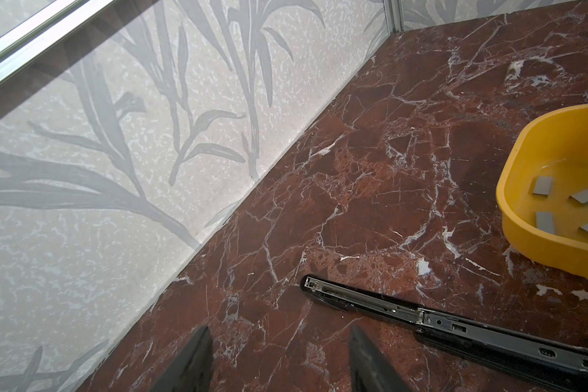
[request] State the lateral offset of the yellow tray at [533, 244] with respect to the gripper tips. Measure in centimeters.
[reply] 23.1 centimeters to the right.
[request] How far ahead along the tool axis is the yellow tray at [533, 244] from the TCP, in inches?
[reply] 4.5 inches.
